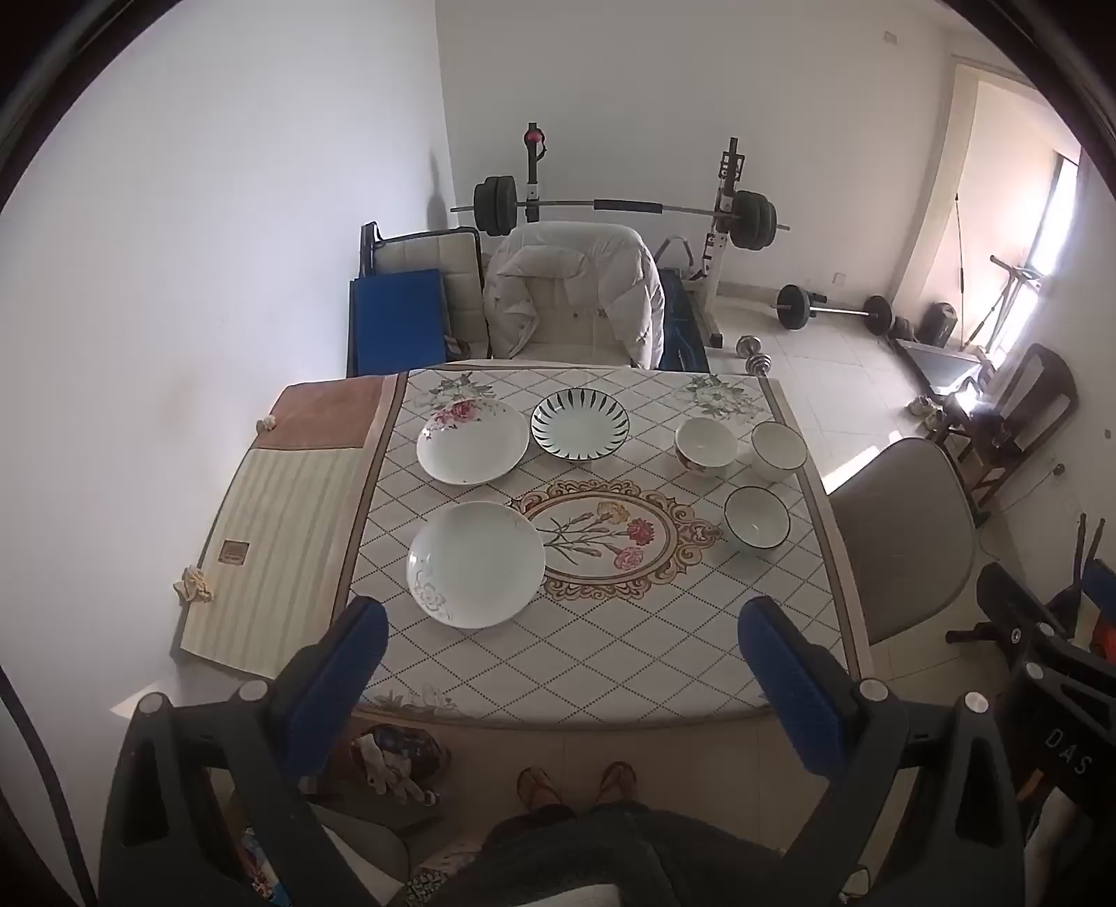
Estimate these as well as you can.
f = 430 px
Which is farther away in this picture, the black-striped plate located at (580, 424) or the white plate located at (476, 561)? the black-striped plate
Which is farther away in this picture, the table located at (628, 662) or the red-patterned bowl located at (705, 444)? the red-patterned bowl
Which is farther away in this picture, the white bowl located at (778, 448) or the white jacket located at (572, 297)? the white jacket
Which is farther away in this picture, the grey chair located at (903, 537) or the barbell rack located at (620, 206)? the barbell rack
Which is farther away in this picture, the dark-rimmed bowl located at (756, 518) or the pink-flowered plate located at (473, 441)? the pink-flowered plate
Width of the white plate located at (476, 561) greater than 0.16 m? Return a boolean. true
